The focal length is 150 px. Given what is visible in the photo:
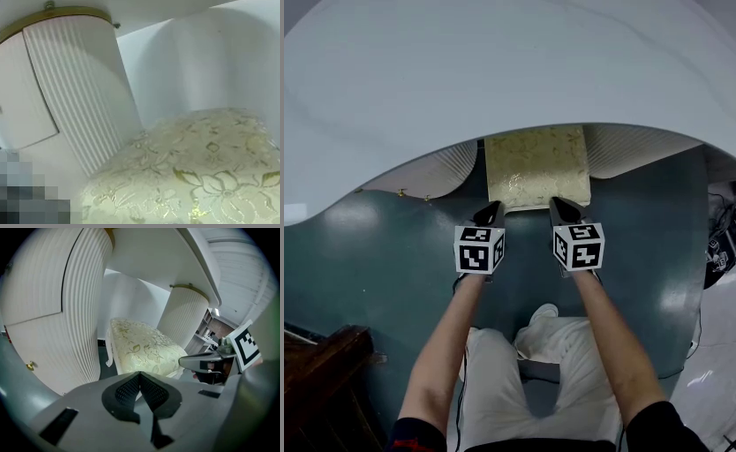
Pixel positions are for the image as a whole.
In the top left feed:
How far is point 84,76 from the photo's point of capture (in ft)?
1.117

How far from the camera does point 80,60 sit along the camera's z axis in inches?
13.13

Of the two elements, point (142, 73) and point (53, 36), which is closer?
point (53, 36)

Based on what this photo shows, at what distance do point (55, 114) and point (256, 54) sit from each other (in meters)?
0.618

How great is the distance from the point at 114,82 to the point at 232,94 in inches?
16.92

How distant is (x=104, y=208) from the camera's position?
132 mm

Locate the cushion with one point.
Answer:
(208, 178)

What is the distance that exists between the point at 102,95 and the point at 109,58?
3.90 inches

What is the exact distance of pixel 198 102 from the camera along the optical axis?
619 mm

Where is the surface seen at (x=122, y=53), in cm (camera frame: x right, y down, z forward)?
(-8.5, -27.7, 75.0)

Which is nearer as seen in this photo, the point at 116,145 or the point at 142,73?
the point at 116,145

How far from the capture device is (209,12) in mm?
501

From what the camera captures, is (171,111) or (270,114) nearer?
(270,114)

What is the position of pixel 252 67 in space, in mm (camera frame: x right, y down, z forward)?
(384, -180, 467)

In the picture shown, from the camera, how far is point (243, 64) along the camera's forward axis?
481 mm

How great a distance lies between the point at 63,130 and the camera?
1.058 feet

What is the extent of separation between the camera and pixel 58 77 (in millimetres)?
313

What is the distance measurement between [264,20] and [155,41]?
0.415 meters
